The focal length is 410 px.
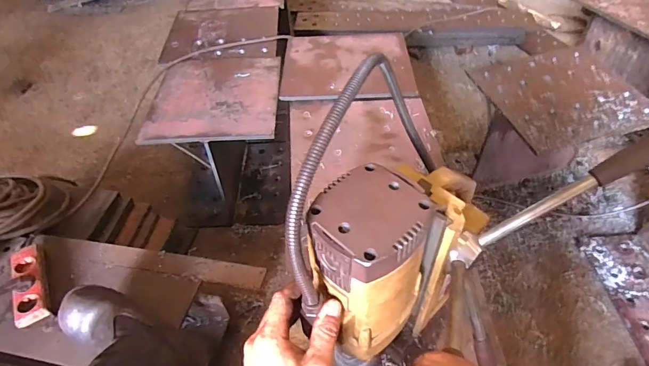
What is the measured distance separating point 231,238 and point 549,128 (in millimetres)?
1041

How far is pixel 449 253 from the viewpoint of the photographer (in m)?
0.480

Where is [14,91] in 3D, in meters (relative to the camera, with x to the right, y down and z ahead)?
(-1.736, -0.512, 2.277)

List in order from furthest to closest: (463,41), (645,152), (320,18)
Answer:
(320,18) > (463,41) > (645,152)

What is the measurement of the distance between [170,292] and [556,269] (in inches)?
43.43

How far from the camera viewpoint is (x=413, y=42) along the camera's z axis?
2.148 m

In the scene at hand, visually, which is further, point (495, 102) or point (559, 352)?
point (495, 102)

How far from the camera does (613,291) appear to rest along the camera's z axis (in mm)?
1191

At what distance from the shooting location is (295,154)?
3.416 ft

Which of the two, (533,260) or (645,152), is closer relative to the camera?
(645,152)

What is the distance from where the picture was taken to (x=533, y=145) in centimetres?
107.4

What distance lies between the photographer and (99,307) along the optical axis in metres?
0.700

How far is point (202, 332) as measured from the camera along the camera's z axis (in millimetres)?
1053

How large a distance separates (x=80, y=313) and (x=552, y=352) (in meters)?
1.106

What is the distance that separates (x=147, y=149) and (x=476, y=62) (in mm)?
1687

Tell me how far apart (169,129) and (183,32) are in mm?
647

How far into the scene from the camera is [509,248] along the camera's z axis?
130.6 centimetres

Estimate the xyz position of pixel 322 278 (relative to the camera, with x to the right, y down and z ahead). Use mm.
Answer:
(-2, 95, 405)

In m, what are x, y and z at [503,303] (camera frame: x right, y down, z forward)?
(0.504, 0.339, 1.145)

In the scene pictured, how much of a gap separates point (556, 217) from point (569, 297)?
306 mm

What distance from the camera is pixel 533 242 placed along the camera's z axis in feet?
4.348

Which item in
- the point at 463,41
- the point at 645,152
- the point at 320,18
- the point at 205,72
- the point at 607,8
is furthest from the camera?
the point at 320,18

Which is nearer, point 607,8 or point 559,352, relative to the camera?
point 559,352
